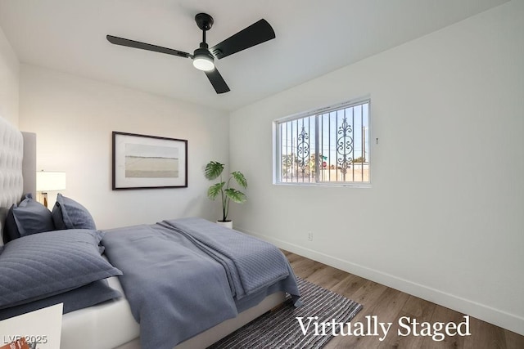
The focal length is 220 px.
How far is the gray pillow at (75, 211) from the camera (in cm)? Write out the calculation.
Endpoints: (52, 218), (93, 218)
Physical size ≈ 32.9 cm
Size in pixels = 93 − 52 = 41 px
Depth = focal length × physical size / size in pixels = 220 × 32.9 / 41 = 176.5 cm
